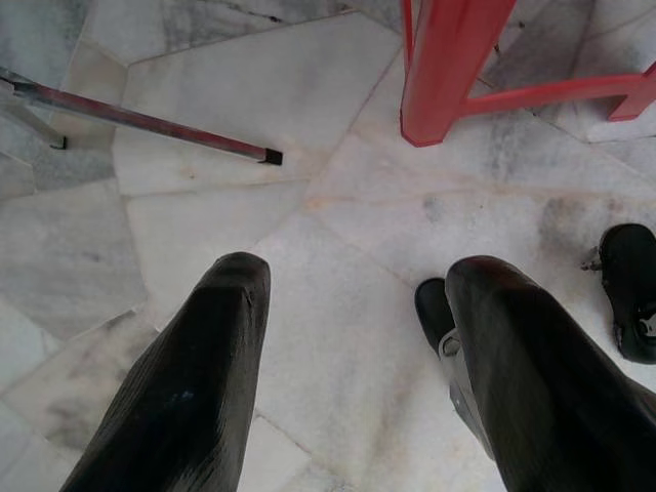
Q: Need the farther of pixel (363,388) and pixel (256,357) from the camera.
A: pixel (363,388)
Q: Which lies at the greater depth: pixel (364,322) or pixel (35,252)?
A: pixel (35,252)
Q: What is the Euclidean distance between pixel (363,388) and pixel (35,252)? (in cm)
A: 64.0 centimetres
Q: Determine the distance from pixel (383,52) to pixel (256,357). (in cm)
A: 65.9 centimetres
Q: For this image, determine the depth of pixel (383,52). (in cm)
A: 65.3 centimetres
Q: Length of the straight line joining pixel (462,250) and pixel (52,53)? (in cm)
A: 80.2 centimetres
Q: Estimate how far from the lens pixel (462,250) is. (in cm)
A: 64.0 centimetres
